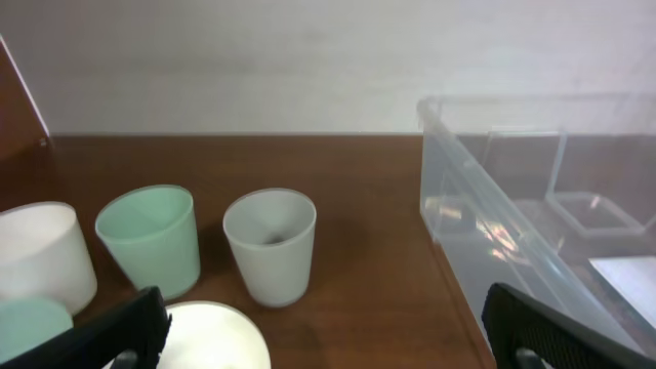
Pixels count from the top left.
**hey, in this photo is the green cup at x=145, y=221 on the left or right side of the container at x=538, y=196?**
left

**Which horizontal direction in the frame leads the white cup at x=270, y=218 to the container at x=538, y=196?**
right

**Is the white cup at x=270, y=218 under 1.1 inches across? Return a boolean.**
false

